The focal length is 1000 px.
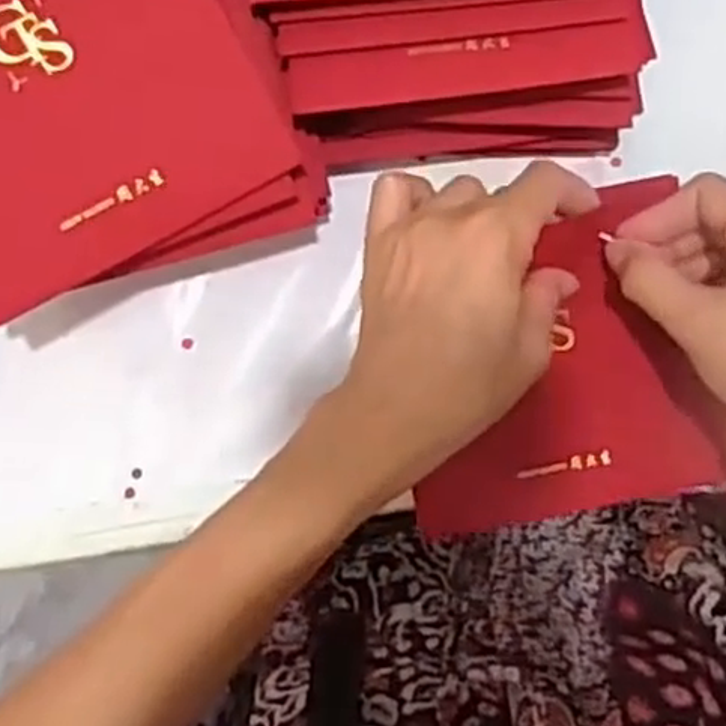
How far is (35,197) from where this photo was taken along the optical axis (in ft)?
1.25

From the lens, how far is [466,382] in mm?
353

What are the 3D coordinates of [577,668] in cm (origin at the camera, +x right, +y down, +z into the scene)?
(10.2, 14.0, 48.9)

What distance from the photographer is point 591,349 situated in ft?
1.45

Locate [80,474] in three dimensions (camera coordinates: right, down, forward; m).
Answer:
(-0.126, 0.047, 0.477)

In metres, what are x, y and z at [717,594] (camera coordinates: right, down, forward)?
(0.190, 0.120, 0.543)

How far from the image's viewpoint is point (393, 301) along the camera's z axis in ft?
1.21

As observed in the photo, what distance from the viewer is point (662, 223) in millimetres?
405

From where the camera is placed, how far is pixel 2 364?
0.48 metres

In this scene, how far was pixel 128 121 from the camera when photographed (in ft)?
1.25

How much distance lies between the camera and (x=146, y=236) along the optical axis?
1.275 feet

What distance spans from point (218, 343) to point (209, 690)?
0.17 metres

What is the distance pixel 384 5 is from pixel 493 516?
228mm

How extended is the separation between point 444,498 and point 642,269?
138mm

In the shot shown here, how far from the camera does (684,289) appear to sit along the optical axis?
381mm
